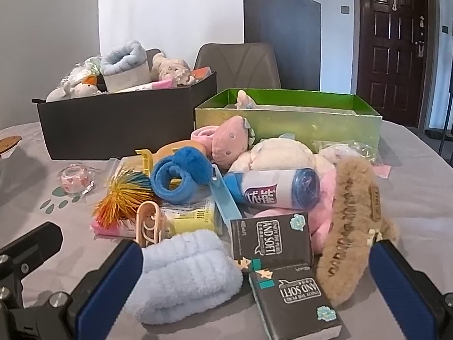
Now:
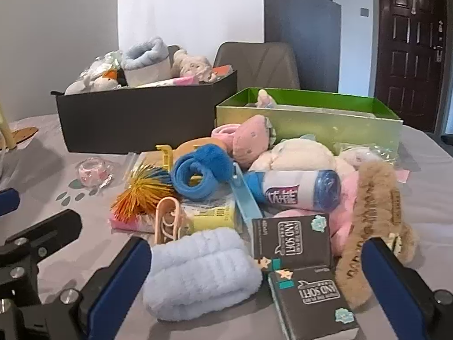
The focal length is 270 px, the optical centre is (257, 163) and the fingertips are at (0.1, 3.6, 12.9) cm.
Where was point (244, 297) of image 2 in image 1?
[226, 298]
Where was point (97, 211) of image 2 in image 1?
[79, 217]
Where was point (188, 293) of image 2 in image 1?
[169, 296]
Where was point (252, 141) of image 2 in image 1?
[231, 142]
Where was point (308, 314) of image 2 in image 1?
[290, 313]
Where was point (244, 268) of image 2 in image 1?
[223, 269]
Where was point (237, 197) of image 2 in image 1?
[216, 199]
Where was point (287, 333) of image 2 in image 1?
[269, 332]
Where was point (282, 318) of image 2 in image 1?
[264, 318]
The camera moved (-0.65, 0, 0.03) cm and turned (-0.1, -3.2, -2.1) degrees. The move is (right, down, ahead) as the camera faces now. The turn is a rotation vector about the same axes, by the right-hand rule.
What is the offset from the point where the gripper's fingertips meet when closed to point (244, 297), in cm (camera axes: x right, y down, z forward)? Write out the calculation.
In image 1: (226, 298)
Lens distortion: too large to triangulate
Depth ≈ 17.0 cm
Right of the camera ≈ -0.9 cm
Down from the camera ≈ 9.2 cm
From the fingertips = (right, down, depth) - fingertips = (-0.9, 9.2, 17.0) - (0.1, 3.6, 12.9) = (-1.0, 5.6, 4.1) cm
If I closed now, would that point be between the fingertips? no
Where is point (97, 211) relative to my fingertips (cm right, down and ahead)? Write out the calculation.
In image 1: (79, 217)
Lens distortion: too large to triangulate
Depth ≈ 27.1 cm
Right of the camera ≈ -18.7 cm
Down from the camera ≈ 5.6 cm
From the fingertips = (right, down, depth) - fingertips = (-18.7, 5.6, 27.1) - (0.1, 3.6, 12.9) = (-18.8, 2.0, 14.2) cm
If I closed now, would that point be between the fingertips? no
